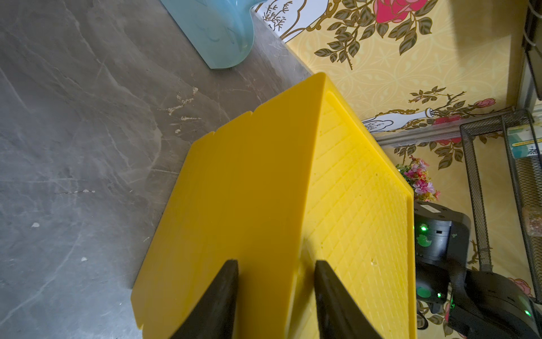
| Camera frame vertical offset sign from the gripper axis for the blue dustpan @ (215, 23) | Up. |
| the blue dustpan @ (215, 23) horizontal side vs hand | Left. |
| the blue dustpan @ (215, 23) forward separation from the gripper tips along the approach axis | 0.319 m. |
